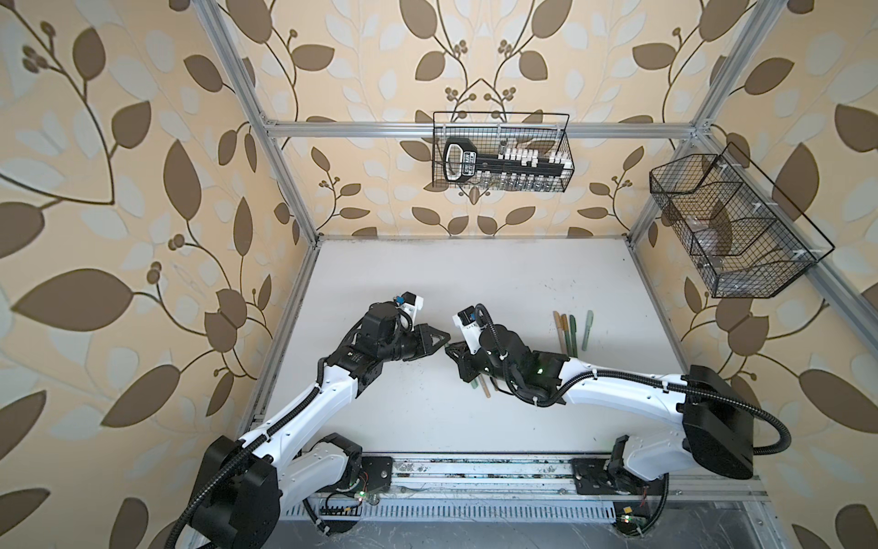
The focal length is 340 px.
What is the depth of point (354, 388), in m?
0.568
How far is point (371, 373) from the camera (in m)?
0.603
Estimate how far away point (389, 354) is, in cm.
67.3
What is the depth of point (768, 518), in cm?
70.6
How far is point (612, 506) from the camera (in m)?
0.713
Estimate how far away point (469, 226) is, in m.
1.248
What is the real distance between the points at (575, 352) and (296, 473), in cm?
72.5
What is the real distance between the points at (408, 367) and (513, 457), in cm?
34.5
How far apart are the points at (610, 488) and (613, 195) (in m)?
0.851
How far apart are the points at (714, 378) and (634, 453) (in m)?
0.246
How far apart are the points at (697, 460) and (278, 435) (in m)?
0.568
